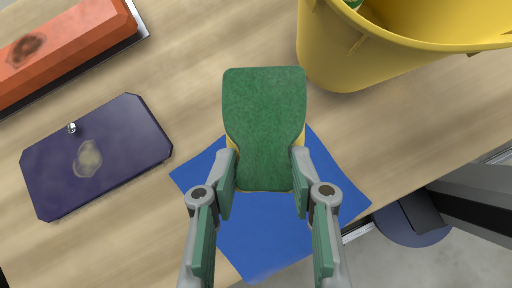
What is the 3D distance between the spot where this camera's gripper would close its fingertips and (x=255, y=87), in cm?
6.5

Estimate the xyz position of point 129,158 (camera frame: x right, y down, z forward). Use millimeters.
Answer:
(-285, 33, 452)

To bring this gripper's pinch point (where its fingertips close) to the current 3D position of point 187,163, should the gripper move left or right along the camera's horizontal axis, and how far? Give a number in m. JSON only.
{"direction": "left", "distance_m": 0.159}

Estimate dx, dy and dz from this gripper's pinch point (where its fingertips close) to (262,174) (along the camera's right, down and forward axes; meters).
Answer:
(0.000, 0.001, 0.001)

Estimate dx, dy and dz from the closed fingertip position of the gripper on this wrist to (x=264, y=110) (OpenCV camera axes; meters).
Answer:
(0.002, -0.044, 0.011)

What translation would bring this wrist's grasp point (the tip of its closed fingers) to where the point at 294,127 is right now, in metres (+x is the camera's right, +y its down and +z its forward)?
(0.022, -0.031, 0.003)

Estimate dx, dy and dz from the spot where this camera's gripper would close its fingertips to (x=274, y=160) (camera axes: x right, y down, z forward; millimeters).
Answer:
(8, -8, 1)

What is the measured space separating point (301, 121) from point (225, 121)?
0.053 m

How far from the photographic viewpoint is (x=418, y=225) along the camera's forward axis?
1037 mm

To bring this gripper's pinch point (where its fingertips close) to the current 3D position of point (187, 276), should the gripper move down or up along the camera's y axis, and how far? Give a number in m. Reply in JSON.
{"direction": "down", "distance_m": 0.028}

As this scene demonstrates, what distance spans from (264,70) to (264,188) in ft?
0.293

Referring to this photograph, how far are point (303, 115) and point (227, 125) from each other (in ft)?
0.177

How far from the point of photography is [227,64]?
461mm

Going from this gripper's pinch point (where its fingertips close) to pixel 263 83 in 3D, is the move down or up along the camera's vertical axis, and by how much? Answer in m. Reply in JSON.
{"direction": "up", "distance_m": 0.065}

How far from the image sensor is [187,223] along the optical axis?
1.492 ft

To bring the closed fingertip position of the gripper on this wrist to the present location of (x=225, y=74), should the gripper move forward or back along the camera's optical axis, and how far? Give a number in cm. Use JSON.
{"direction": "forward", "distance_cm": 2.2}

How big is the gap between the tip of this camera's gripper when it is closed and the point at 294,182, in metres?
0.024

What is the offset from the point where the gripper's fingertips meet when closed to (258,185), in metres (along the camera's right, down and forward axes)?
(-0.003, 0.008, -0.002)

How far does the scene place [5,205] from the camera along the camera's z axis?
480mm

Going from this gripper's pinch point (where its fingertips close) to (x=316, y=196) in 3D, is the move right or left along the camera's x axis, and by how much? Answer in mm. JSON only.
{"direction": "right", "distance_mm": 24}
